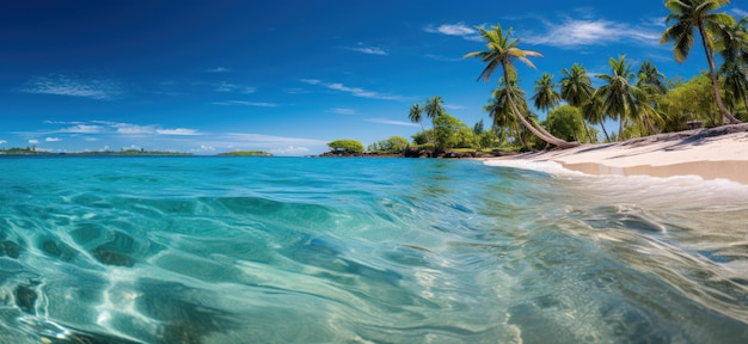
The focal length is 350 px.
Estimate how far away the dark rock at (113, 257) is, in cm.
285.8
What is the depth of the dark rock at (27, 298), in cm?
205.0
